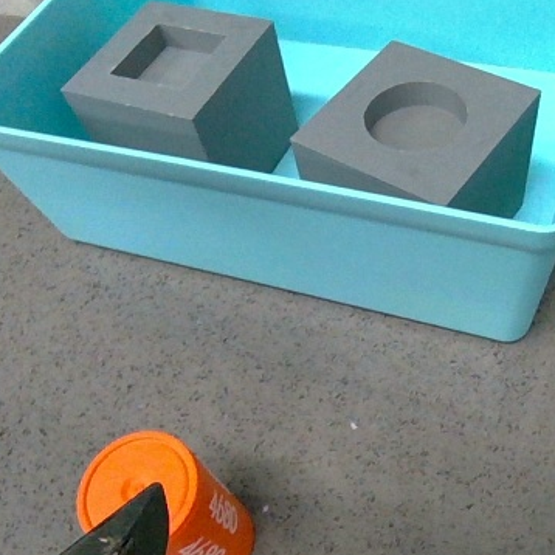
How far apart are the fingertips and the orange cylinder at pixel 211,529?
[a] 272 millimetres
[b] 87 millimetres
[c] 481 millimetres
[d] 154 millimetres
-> d
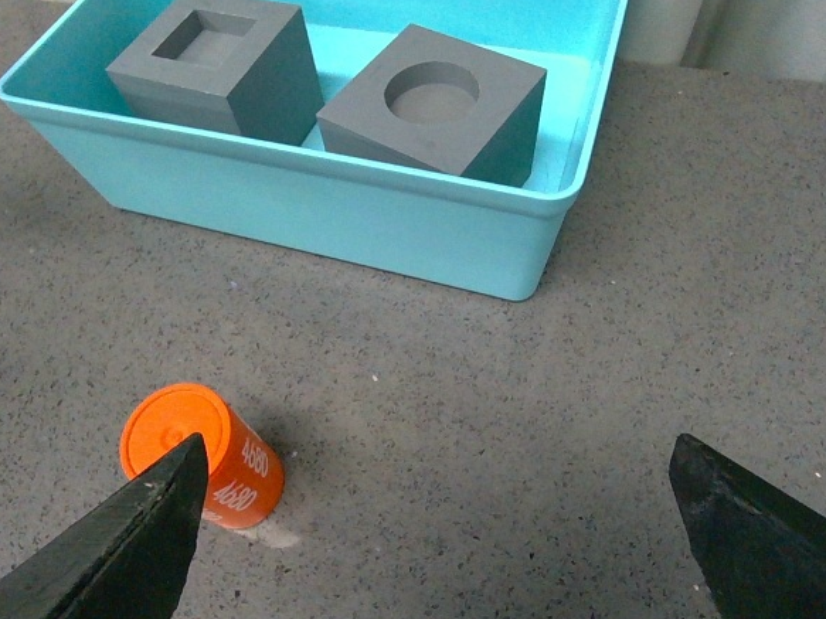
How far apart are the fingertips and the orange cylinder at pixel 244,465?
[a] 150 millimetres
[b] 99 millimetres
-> a
